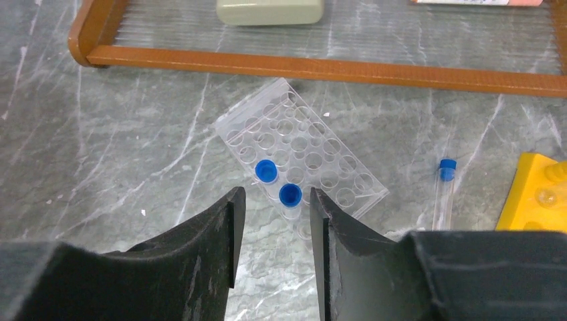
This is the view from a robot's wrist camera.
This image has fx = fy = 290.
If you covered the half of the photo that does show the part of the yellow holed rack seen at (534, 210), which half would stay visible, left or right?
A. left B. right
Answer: A
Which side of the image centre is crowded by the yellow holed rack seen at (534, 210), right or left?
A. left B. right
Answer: B
